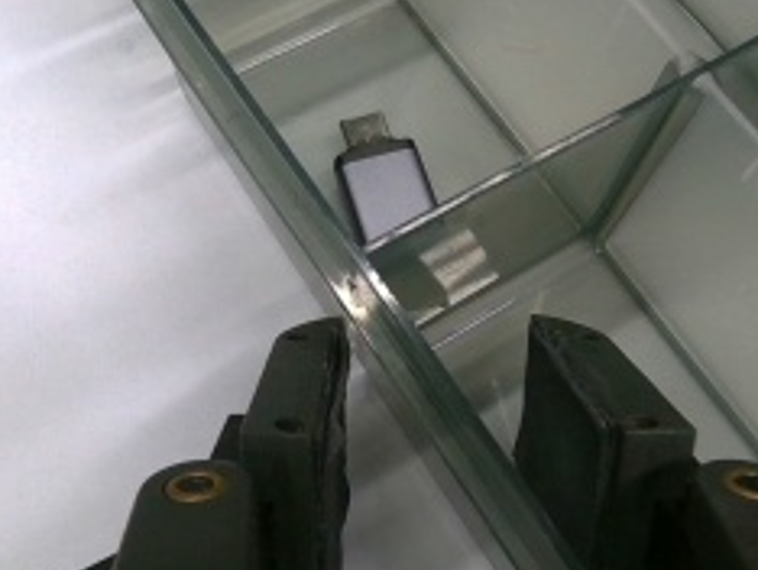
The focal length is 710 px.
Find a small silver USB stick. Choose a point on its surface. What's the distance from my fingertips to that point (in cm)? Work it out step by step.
Where the fingertips would meet: pixel (454, 391), depth ≈ 11.2 cm
Small silver USB stick: pixel (383, 186), depth ≈ 11.6 cm
Forward = object depth − fingertip depth = 11.6 − 11.2 = 0.4 cm
Right of the fingertips ≈ -1.1 cm
Down from the fingertips ≈ -3.4 cm
Distance = √(forward² + right² + down²) = √(0.4² + (-1.1)² + (-3.4)²) = 3.6 cm
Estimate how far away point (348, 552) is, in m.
0.11
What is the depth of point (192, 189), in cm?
12.4
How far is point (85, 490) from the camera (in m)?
0.11
